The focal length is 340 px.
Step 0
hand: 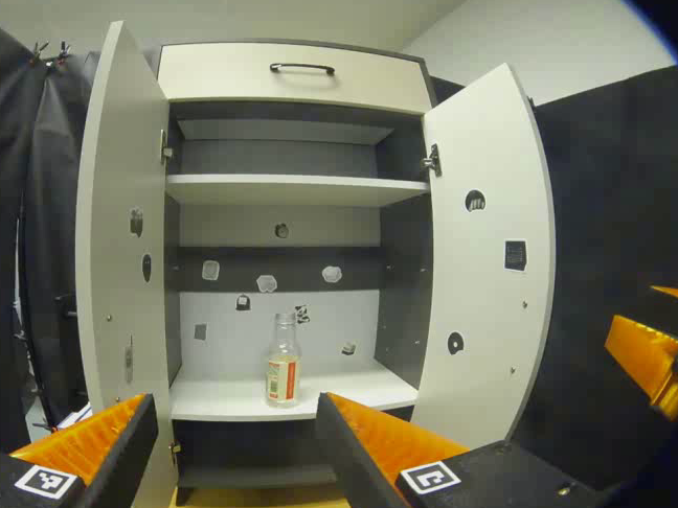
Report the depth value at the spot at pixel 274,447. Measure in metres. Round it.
Approximately 0.64 m

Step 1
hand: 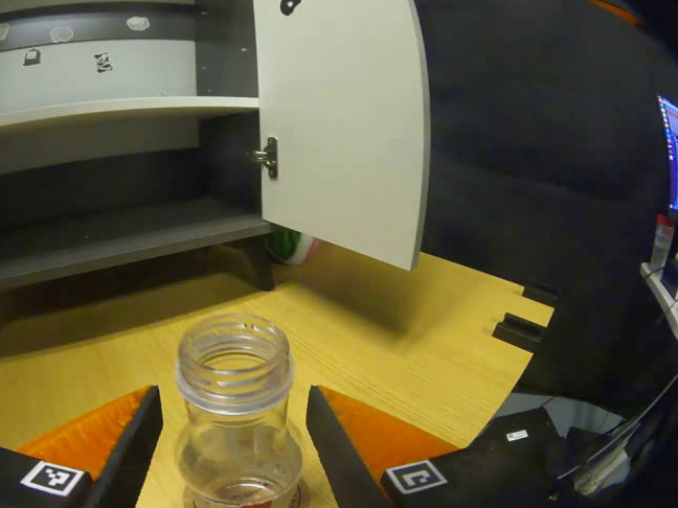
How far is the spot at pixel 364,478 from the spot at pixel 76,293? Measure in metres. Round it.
Approximately 0.55 m

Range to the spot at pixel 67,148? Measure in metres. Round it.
Approximately 0.41 m

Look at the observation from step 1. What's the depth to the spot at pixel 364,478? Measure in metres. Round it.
Approximately 0.08 m

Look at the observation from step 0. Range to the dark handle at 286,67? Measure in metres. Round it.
Approximately 0.50 m

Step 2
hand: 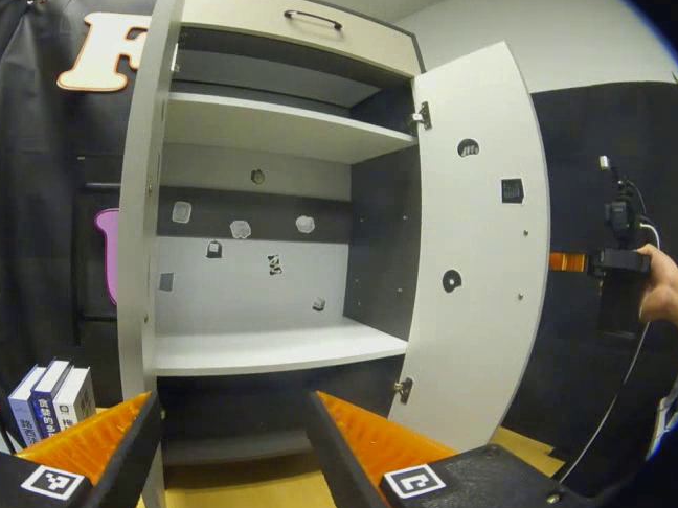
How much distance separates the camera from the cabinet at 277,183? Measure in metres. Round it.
Approximately 0.75 m

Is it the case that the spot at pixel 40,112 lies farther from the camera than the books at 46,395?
Yes

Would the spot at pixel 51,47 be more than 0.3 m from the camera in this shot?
Yes

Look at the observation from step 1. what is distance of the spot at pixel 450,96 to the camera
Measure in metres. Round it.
Approximately 0.88 m

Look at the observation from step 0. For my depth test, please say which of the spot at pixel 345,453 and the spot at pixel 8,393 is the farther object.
The spot at pixel 8,393

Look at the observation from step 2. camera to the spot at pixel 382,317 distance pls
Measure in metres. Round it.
Approximately 0.72 m

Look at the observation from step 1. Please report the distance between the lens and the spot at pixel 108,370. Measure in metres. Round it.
Approximately 0.29 m

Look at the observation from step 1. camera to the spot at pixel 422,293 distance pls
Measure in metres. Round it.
Approximately 0.56 m

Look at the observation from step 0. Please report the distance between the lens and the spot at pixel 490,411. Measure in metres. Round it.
Approximately 0.38 m

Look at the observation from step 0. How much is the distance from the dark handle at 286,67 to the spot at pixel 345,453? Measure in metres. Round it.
Approximately 0.61 m

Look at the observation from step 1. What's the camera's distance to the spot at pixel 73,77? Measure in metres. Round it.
Approximately 0.38 m

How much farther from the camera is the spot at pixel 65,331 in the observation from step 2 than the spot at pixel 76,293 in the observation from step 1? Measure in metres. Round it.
0.14 m

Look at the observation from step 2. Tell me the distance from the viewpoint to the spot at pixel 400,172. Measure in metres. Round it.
Approximately 0.68 m

